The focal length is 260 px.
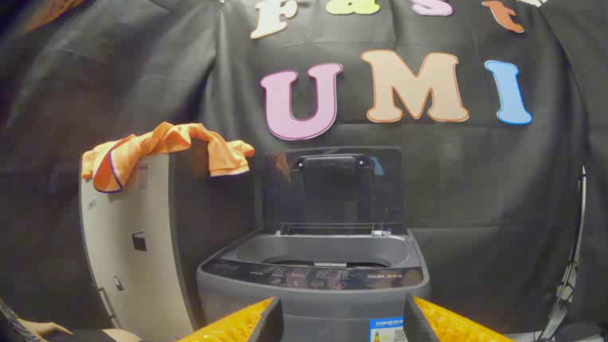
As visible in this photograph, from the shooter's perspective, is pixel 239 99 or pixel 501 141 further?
pixel 239 99

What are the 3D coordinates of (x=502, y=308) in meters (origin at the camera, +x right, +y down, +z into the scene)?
(0.692, 0.555, 0.604)

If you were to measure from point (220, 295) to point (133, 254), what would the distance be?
0.207m

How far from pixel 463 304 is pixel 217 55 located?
56.63 inches

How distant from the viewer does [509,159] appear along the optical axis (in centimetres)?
64.4

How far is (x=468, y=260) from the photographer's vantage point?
65.9 centimetres

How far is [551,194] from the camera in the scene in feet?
1.906

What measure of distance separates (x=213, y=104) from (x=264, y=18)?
48.8 cm

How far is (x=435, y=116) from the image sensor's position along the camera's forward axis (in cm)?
71.7

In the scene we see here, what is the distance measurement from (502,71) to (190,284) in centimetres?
112.2

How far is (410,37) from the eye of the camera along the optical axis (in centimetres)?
76.2

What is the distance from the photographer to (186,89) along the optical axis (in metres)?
0.894

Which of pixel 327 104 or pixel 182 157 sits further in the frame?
pixel 327 104

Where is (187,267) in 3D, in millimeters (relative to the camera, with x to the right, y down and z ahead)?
(-205, 176, 384)

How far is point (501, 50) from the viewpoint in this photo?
0.664m

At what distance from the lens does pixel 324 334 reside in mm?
296

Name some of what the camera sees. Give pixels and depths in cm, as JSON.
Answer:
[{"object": "cabinet", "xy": [133, 251], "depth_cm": 39.8}]

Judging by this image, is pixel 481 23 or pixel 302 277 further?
pixel 481 23
